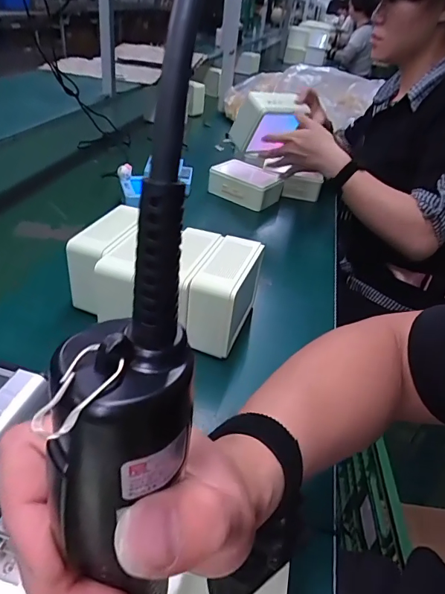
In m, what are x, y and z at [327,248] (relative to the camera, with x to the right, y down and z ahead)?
(0.221, -0.103, 0.896)

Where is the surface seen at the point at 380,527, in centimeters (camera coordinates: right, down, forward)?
(29.3, 42.6, 78.4)

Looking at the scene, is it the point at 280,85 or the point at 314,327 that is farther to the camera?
the point at 280,85

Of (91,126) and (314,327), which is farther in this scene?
(91,126)

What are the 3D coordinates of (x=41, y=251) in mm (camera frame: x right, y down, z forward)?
(-273, -69, 638)

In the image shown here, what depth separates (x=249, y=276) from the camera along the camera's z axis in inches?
20.36

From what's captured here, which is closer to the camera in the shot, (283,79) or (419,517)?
(419,517)

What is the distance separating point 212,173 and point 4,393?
72.3 cm

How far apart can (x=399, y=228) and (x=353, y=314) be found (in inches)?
9.30

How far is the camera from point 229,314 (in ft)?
1.580

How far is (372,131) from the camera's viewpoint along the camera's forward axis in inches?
32.51

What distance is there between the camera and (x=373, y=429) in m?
0.308

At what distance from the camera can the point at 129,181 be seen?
802 millimetres

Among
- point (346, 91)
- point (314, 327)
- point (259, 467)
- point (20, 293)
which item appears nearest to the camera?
point (259, 467)

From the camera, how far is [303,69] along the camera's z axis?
131.2 centimetres

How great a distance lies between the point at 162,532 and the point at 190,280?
374 millimetres

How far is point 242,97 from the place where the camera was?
1456 mm

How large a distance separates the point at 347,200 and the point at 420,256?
0.160 meters

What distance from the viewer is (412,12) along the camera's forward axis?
0.682 meters

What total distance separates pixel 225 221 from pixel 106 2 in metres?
1.000

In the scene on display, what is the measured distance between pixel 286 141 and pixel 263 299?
11.81 inches

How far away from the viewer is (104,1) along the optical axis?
1.385 metres

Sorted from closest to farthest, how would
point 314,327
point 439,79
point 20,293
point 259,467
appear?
point 259,467, point 20,293, point 439,79, point 314,327
